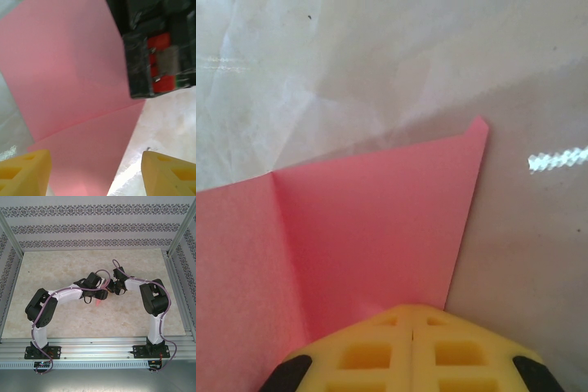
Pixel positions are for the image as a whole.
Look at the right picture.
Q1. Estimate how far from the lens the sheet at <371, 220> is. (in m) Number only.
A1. 0.092

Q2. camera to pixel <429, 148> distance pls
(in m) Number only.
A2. 0.076

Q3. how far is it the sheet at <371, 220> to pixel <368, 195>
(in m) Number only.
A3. 0.007

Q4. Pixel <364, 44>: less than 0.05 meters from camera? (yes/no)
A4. no

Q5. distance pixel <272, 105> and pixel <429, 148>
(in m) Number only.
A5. 0.064

